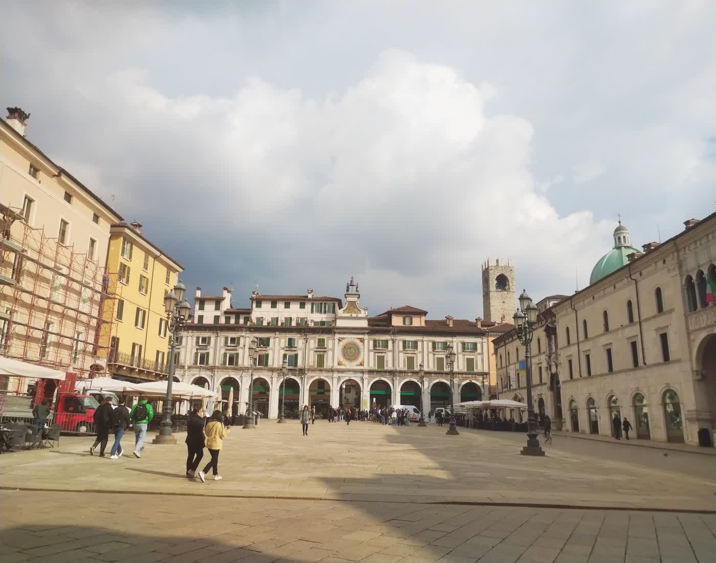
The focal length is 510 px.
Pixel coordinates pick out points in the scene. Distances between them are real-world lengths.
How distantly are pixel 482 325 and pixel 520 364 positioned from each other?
21.5 meters

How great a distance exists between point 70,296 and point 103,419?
754 inches

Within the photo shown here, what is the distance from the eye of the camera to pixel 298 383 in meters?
68.8

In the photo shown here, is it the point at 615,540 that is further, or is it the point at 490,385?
the point at 490,385

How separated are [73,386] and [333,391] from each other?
4427 cm

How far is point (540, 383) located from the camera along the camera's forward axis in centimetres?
4850

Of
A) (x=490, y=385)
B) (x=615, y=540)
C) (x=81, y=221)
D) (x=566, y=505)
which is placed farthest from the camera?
(x=490, y=385)

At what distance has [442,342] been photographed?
2741 inches

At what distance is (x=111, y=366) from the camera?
35500 millimetres

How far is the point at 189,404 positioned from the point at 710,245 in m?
48.7

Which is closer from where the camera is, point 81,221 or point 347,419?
point 81,221

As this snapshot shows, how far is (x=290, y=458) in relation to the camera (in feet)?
53.3

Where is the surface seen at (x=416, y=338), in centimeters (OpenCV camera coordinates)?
(798, 784, 6962)

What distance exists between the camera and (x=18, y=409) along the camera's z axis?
63.0ft

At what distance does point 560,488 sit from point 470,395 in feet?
195

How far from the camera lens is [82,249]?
106 feet

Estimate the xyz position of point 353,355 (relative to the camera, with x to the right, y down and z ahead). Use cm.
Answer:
(-67, 1020, 6944)

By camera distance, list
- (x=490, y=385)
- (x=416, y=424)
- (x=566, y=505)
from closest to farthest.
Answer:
(x=566, y=505) < (x=416, y=424) < (x=490, y=385)

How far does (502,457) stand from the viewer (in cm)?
1834

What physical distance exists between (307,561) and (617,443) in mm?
28657

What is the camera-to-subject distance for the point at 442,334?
69.7 m

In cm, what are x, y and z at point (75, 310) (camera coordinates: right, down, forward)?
(-1689, 176, 3028)

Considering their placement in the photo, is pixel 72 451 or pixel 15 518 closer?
pixel 15 518
